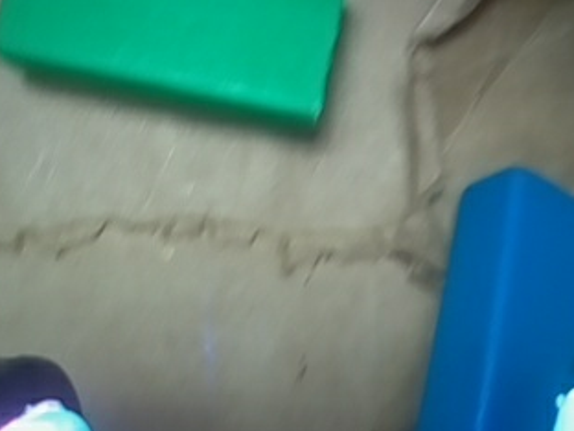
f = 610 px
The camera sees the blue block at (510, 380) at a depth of 9.2 cm.
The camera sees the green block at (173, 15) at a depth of 10.9 cm.
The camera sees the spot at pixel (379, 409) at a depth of 11.7 cm.
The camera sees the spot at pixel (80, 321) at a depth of 11.8 cm.
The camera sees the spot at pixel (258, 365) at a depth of 11.8 cm.
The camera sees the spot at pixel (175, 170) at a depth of 12.2 cm.
